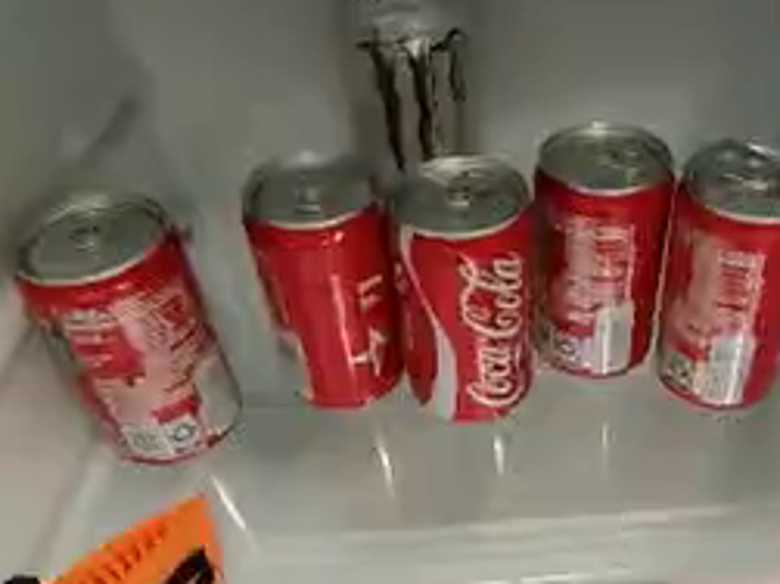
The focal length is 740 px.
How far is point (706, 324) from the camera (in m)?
0.30
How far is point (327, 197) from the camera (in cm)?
28.6
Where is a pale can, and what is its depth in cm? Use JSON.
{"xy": [104, 265], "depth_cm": 26.0}
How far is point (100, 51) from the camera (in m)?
0.35
